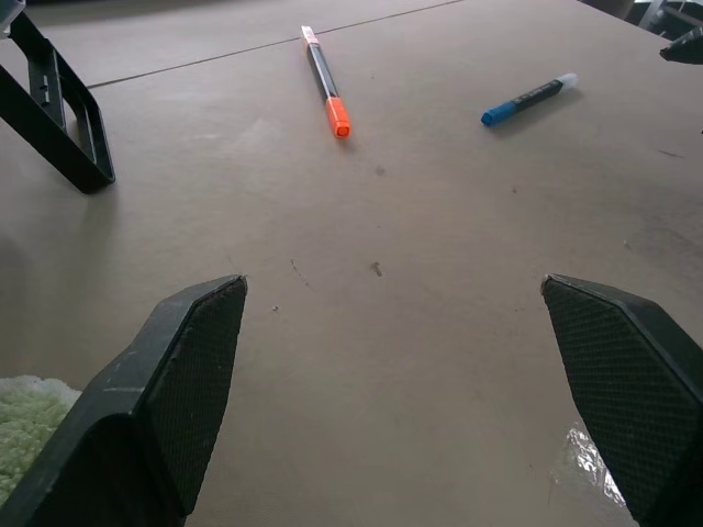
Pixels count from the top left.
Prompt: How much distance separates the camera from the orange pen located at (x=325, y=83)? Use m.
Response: The camera is 0.301 m from the orange pen located at (x=325, y=83).

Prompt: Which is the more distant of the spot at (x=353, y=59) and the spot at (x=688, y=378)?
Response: The spot at (x=353, y=59) sits farther back.

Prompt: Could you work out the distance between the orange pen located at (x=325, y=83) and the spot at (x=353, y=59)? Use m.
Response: Somewhere around 0.065 m.

